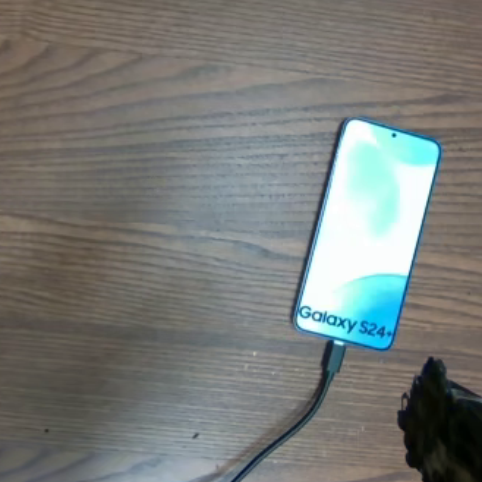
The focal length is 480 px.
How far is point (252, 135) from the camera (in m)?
0.342
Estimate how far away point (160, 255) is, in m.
0.337
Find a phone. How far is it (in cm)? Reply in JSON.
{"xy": [386, 161], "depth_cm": 34.0}
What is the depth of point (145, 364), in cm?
33.6
